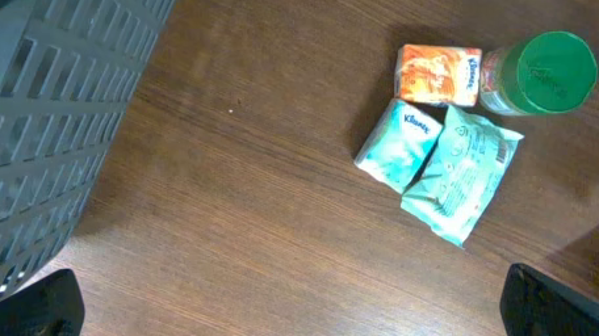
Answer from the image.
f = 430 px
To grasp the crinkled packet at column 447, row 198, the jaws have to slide right.
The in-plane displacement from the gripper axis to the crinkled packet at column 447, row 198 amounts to 136 millimeters right and 145 millimeters down.
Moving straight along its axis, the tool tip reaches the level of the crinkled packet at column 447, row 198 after 251 millimeters.
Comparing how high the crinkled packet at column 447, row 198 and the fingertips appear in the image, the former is higher.
